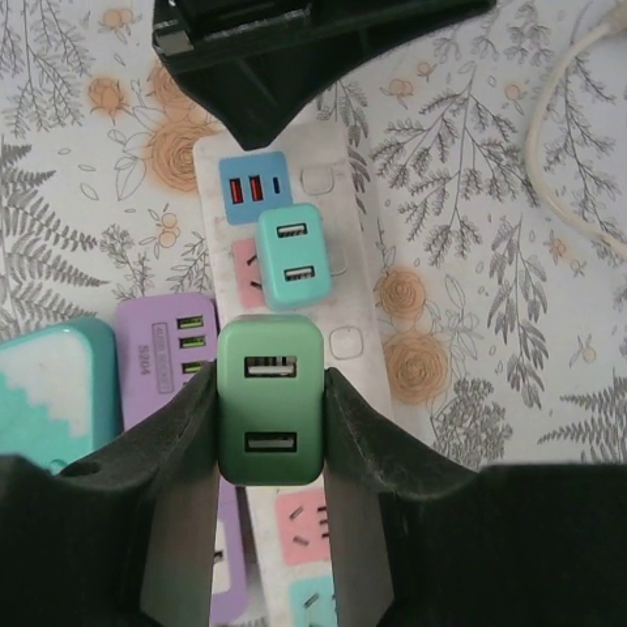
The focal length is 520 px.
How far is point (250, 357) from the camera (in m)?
0.119
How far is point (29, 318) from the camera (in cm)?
27.4
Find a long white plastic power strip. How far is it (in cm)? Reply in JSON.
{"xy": [286, 515], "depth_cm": 24.7}
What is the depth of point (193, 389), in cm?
11.8
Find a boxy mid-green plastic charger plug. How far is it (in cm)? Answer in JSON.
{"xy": [269, 362], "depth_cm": 12.0}
